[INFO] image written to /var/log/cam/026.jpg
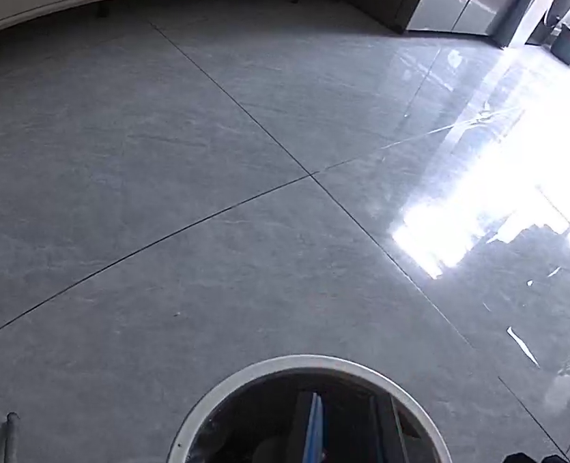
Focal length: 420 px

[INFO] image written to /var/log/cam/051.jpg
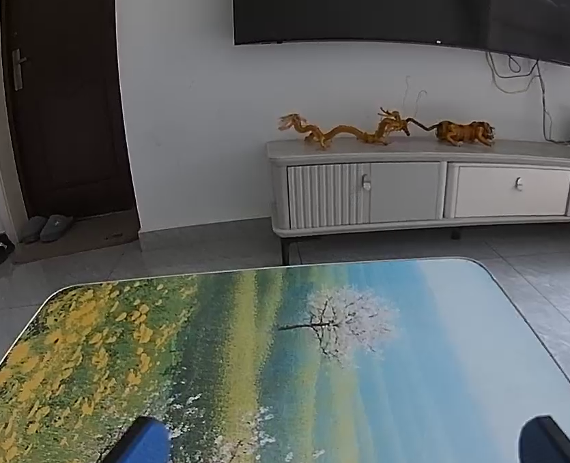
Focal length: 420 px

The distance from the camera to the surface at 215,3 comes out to 57.3 in.
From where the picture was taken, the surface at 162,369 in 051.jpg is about 14.2 in away.
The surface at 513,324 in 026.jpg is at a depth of 30.8 in.
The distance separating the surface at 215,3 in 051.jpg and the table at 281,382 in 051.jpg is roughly 60.9 in.
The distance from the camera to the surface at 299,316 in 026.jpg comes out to 26.8 in.
